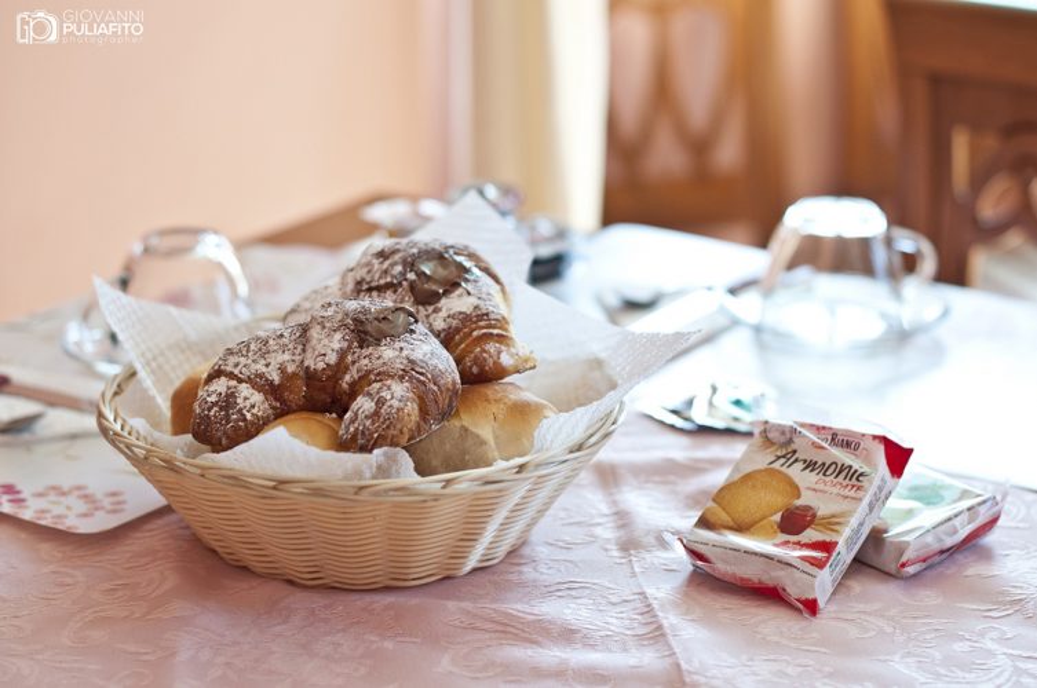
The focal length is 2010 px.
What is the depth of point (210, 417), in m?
0.925
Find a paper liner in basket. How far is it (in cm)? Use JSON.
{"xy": [537, 321], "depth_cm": 108.1}
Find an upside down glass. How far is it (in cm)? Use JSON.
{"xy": [165, 282], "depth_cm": 127.8}
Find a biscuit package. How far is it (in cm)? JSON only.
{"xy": [795, 509], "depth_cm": 94.5}
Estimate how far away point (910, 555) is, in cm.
95.0
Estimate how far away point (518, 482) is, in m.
0.911
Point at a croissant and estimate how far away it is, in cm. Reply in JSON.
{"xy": [332, 377], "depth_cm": 92.4}
